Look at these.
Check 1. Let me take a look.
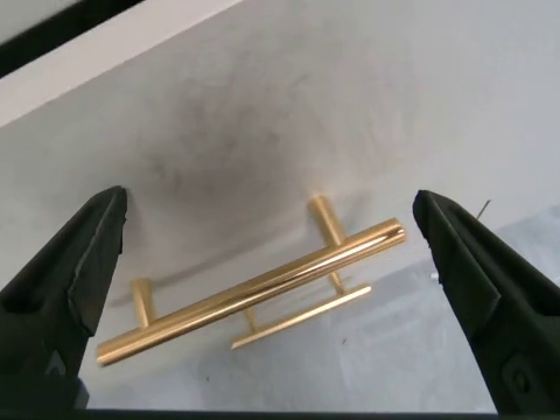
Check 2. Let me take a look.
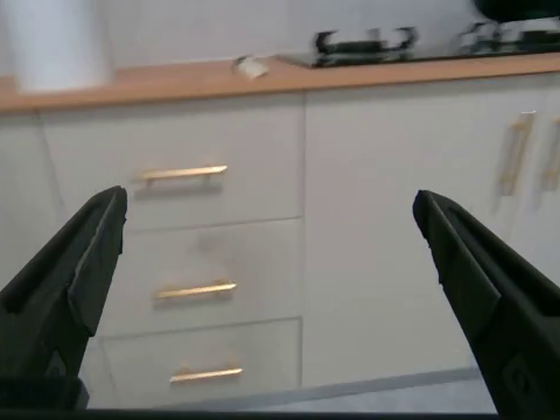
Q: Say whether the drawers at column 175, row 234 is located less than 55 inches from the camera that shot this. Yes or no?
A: yes
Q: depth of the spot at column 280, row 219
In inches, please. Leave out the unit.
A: 27.2
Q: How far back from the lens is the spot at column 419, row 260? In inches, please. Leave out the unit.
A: 31.6
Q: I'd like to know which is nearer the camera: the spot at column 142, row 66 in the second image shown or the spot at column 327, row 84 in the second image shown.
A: spot at column 327, row 84 in the second image shown
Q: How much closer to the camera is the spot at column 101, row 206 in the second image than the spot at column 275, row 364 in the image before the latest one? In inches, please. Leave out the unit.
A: 18.9
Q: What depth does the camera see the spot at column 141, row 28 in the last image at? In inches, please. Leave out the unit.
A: 39.4
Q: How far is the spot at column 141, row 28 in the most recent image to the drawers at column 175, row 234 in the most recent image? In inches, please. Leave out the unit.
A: 26.2
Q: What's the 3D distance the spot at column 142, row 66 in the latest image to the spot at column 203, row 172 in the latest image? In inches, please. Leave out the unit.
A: 24.3
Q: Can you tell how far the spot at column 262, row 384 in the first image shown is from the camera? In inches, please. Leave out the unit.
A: 23.0
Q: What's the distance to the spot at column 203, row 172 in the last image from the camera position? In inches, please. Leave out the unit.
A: 23.6
